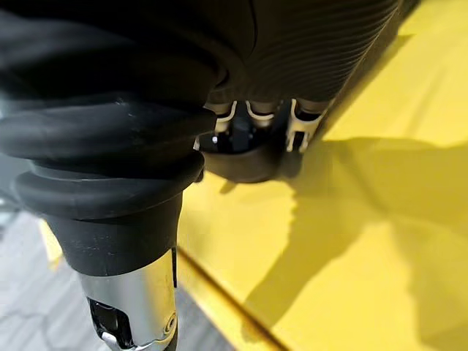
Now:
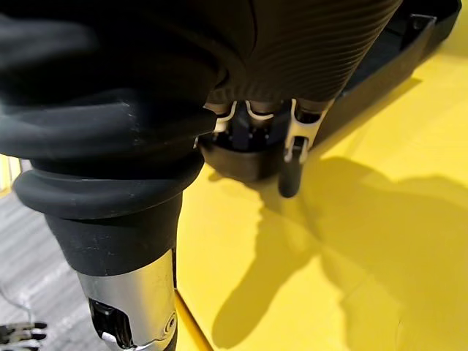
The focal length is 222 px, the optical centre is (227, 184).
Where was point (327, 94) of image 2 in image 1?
on the gripper
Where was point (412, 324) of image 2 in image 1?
out of view
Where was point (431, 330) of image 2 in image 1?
out of view
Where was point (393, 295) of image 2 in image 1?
out of view
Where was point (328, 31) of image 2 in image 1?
on the gripper
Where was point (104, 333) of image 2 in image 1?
on the gripper
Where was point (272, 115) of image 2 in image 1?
on the gripper
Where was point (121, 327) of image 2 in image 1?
on the gripper
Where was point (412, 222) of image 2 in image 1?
out of view
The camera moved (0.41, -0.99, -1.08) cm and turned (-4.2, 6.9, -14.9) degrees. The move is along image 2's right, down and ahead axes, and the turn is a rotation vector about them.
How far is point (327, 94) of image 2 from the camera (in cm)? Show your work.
Match in image 1: it moves with the camera, so can't triangulate
Estimated depth ≈ 8.6 cm
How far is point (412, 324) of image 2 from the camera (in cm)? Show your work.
Match in image 1: out of view, so can't triangulate
Estimated depth ≈ 10.5 cm
